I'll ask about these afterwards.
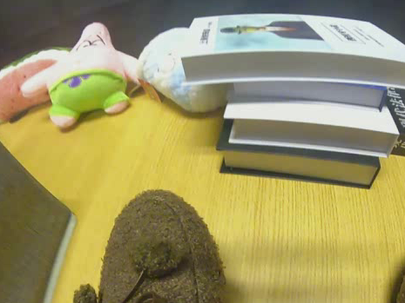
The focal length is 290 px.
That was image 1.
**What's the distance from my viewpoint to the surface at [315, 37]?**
~25.9 cm.

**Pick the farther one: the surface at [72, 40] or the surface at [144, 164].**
The surface at [72, 40].

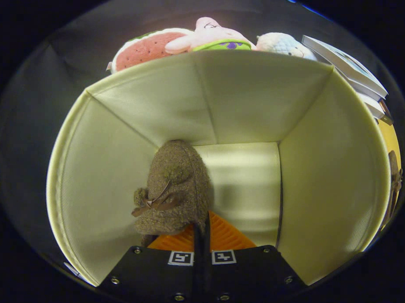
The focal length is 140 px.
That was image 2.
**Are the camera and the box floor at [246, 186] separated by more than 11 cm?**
Yes.

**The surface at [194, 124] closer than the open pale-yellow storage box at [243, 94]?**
No.

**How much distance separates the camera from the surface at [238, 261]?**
~5.2 cm.

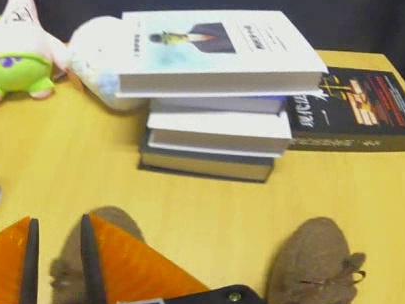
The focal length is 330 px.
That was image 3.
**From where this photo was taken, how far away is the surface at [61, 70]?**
~52.4 cm.

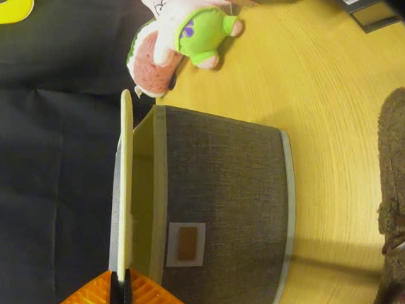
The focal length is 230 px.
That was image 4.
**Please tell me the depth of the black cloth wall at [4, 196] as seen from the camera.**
~69.2 cm.

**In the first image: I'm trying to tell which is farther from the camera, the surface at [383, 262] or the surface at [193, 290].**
The surface at [383, 262].

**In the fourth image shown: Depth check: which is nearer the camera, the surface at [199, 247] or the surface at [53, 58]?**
The surface at [199, 247].

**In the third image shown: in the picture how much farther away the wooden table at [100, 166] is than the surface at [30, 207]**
~5.9 cm.

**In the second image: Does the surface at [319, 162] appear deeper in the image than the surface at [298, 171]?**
No.

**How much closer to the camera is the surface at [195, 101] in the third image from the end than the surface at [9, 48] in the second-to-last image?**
30.2 cm.

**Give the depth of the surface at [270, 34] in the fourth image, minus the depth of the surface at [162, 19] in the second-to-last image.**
-12.2 cm.

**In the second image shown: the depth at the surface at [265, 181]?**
~18.8 cm.

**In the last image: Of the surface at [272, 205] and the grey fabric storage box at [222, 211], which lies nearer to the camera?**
The grey fabric storage box at [222, 211].

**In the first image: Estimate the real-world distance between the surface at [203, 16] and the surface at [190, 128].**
~33.8 cm.

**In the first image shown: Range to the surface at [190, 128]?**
~39.1 cm.

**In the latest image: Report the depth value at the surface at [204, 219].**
~17.8 cm.

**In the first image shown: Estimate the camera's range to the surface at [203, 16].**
~54.7 cm.

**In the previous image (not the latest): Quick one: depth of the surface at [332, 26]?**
~65.3 cm.

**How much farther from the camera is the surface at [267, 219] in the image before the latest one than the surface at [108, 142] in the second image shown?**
26.4 cm.

